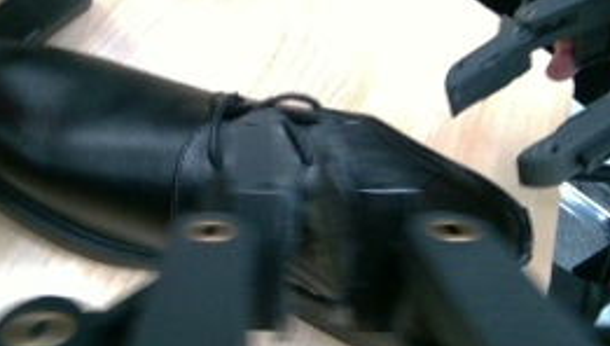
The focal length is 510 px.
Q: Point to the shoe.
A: (78, 134)
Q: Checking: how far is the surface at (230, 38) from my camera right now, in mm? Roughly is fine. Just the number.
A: 339
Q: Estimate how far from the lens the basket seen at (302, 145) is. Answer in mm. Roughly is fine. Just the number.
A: Can't see any basket
